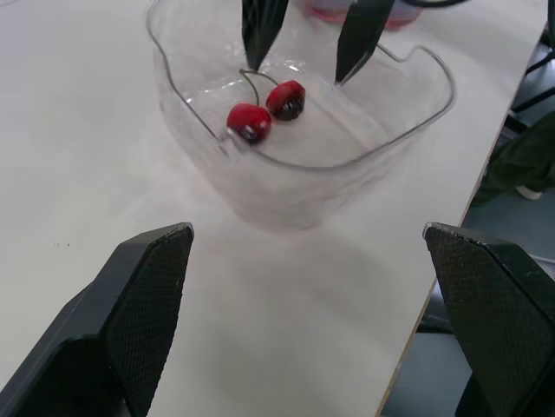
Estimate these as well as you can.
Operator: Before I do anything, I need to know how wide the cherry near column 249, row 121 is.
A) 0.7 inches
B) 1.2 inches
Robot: B) 1.2 inches
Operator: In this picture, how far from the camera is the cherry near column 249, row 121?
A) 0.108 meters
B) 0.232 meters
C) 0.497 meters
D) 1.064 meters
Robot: B) 0.232 meters
